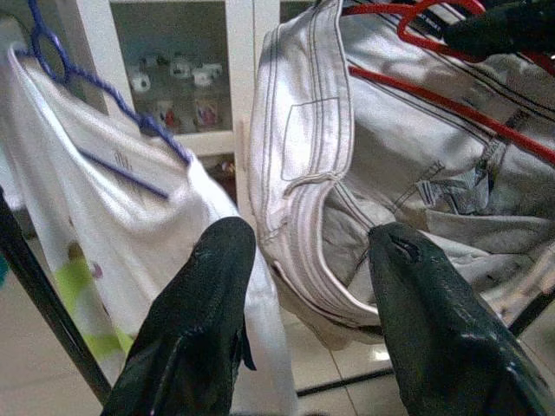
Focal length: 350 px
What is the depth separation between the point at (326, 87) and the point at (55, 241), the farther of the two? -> The front-to-back separation from the point at (326, 87) back to the point at (55, 241) is 15.6 centimeters.
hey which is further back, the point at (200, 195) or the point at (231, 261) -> When the point at (200, 195) and the point at (231, 261) are compared by camera distance, the farther is the point at (200, 195).
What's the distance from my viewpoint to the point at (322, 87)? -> The picture puts the point at (322, 87) at a depth of 29.8 centimeters.
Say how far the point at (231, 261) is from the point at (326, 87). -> A straight line from the point at (231, 261) to the point at (326, 87) would be 24.9 centimeters long.
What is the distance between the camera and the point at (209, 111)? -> Seen from the camera, the point at (209, 111) lies at a depth of 92.4 centimeters.
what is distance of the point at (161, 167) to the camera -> In camera coordinates, the point at (161, 167) has a depth of 26.9 centimeters.
